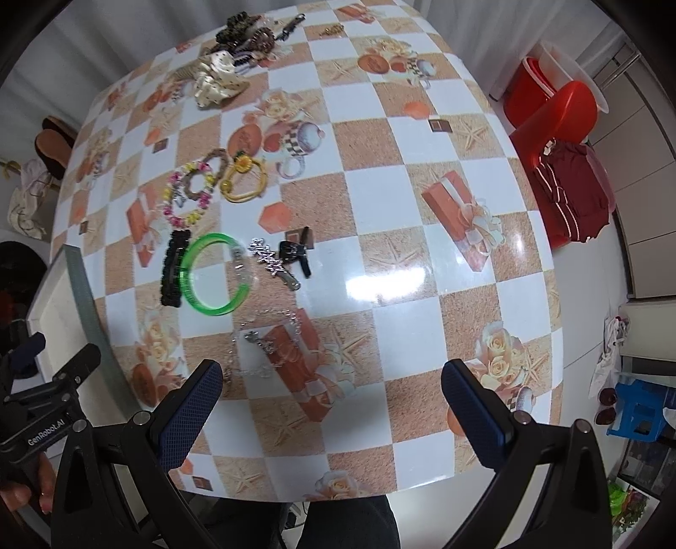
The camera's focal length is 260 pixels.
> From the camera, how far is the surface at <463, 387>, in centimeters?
8.3
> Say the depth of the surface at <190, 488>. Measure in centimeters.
21.5
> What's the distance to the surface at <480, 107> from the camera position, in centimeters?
22.6
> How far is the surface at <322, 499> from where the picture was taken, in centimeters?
20.8
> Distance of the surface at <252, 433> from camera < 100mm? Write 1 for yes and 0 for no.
0
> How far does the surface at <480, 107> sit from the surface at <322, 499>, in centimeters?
49.3
